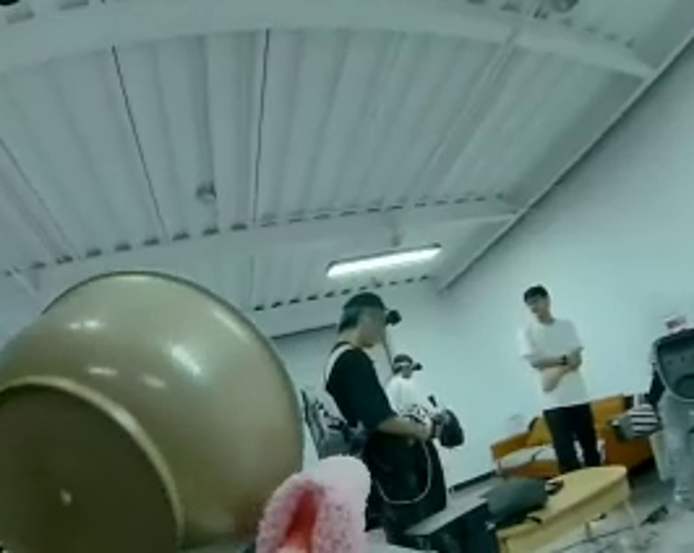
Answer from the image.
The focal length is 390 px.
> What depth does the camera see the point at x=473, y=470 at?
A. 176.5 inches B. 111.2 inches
A
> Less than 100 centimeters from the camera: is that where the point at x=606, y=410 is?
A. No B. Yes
A
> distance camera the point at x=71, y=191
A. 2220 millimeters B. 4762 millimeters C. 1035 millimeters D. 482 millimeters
A
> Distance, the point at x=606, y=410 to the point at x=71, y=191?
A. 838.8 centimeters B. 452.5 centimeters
B
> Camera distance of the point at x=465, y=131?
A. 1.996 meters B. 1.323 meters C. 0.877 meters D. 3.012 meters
D
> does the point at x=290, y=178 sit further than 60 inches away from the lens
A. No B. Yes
B
